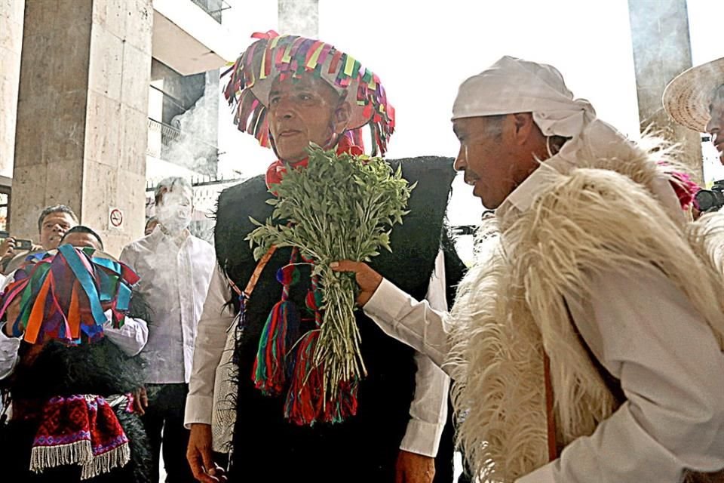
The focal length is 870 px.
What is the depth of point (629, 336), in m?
1.270
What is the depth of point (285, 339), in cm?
182.8
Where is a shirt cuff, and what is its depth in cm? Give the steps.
Position in the image: (386, 303)
Edges: (374, 316), (399, 289)
Span in the image = √((399 - 374)² + (316 - 289)²) = 37 px
Real span ≈ 7.5 cm
Distance from the camera = focal length · real span / span in the image = 870 · 7.5 / 37 = 176.4 cm
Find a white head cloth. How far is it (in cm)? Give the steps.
Position in the image: (550, 115)
Edges: (473, 76), (681, 212)
Span in the image = √((681 - 473)² + (212 - 76)²) = 249 px
Real span ≈ 43.3 cm
Distance from the camera = focal length · real span / span in the image = 870 · 43.3 / 249 = 151.3 cm
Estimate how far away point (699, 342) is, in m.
1.261
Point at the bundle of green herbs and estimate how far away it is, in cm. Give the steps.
Position in the image: (330, 235)
Edges: (332, 393), (335, 153)
Span in the image = √((335 - 332)² + (393 - 153)²) = 240 px
Real span ≈ 49.6 cm
Distance from the camera = focal length · real span / span in the image = 870 · 49.6 / 240 = 179.8 cm
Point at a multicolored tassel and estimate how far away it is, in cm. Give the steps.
Position in the image: (278, 336)
Edges: (266, 393), (295, 250)
Span in the image = √((295 - 266)² + (393 - 250)²) = 146 px
Real span ≈ 30.8 cm
Distance from the camera = focal length · real span / span in the image = 870 · 30.8 / 146 = 183.5 cm
